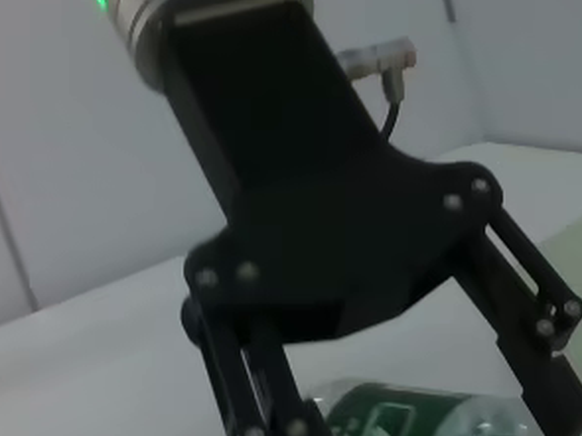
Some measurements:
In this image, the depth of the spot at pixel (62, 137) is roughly 94.0 centimeters.
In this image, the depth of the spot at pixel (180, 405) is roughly 66.2 centimeters.
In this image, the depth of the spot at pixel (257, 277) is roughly 32.2 centimeters.
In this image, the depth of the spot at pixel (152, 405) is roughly 67.4 centimeters.
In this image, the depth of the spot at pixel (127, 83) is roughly 95.1 centimeters.
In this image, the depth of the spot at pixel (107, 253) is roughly 96.9 centimeters.
